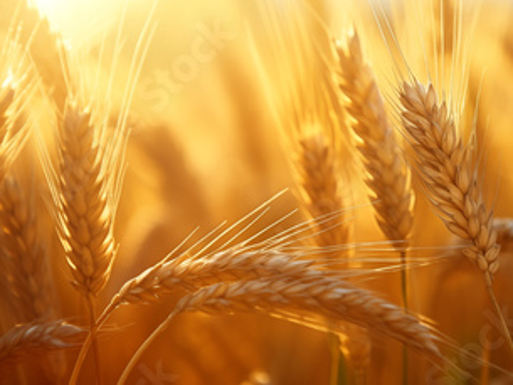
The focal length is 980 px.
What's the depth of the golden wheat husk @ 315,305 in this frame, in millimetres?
343 millimetres
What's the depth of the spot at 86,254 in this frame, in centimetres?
35.3 centimetres
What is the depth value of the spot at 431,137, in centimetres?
36.5 centimetres
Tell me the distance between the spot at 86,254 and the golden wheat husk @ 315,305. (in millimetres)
85 millimetres
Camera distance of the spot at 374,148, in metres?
0.395 metres
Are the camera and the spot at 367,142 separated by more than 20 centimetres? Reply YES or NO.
YES
